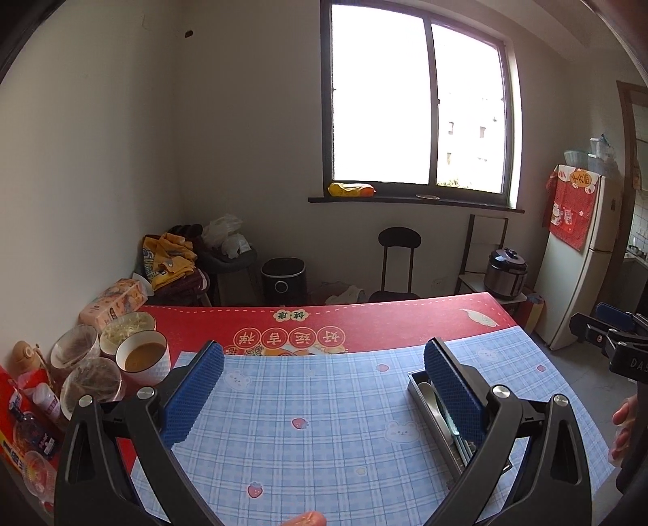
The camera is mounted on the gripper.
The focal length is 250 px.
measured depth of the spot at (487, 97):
117 cm
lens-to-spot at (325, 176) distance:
130 cm
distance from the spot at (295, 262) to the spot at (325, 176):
50 cm
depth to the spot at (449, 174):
142 cm
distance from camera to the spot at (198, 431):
35 cm
